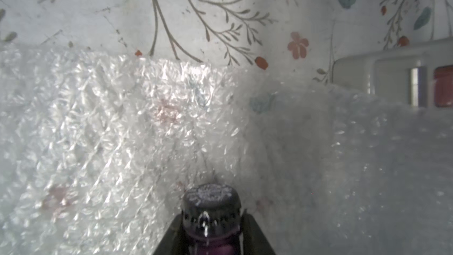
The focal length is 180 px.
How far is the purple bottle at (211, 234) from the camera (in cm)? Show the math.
True span: about 2.3 cm
Edge pixels: (186, 235), (239, 234)
Apparent span = sqrt((239 - 186)^2 + (235 - 234)^2) = 53 px
Depth = focal length * true span / apparent span = 180 * 2.3 / 53 = 7.8 cm
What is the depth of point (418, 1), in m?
0.144
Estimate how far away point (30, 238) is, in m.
0.094
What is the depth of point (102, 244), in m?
0.102
